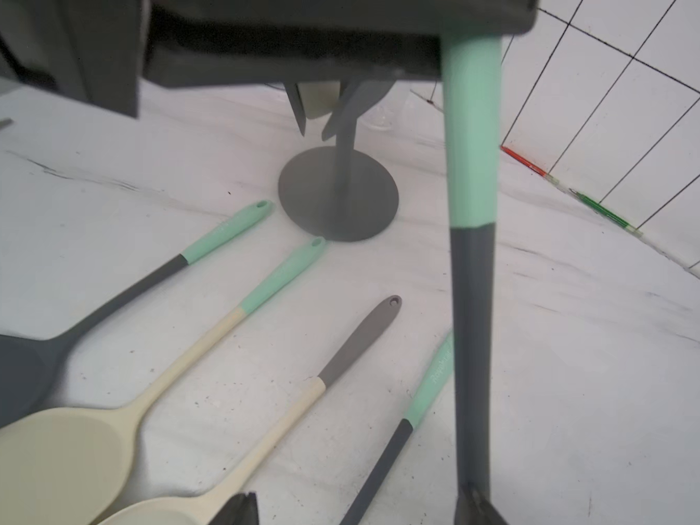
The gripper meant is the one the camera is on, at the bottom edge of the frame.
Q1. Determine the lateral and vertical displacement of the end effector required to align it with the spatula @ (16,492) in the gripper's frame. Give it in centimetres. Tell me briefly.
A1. It's 21.4 cm to the left and 10.5 cm down.

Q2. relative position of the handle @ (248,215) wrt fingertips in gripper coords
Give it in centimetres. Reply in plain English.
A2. 11.4 cm to the left, 0.9 cm up and 30.6 cm forward from the fingertips.

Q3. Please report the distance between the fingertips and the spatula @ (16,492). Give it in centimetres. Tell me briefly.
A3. Close to 25.3 cm.

